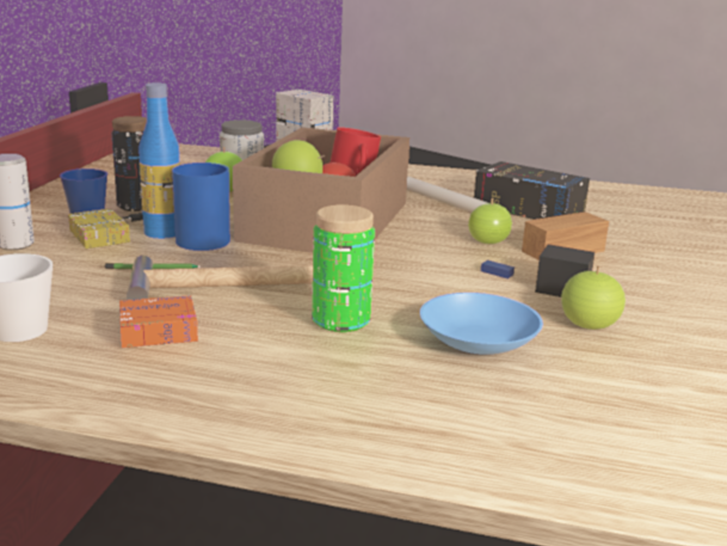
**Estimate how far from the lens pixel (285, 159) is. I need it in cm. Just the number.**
125

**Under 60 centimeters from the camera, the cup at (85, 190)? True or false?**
false

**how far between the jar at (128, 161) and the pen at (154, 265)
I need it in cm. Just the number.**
28

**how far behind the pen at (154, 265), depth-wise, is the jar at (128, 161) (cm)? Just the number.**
20

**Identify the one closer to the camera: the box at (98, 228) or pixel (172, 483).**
box at (98, 228)

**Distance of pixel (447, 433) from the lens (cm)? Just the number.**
81

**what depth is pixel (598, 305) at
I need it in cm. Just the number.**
100

